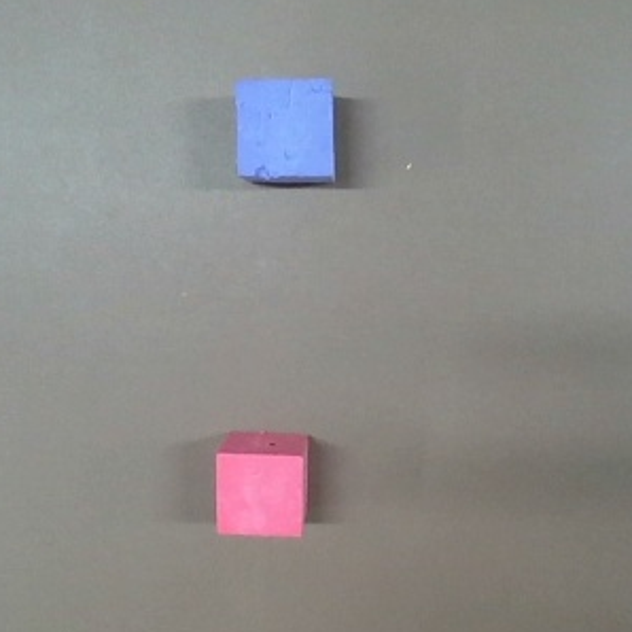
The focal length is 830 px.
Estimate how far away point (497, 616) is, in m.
0.648
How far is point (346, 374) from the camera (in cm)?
60.7
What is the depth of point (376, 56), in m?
0.561
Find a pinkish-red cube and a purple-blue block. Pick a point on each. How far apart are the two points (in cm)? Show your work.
Pinkish-red cube: at (264, 465), depth ~ 56.1 cm
Purple-blue block: at (287, 121), depth ~ 51.5 cm
Difference in the image plane ~ 21.9 cm
Depth difference = 56.1 - 51.5 = 4.6 cm
Straight-line distance = sqrt(difference in the image plane**2 + depth difference**2) = sqrt(21.9**2 + 4.6**2) = 22.4 cm
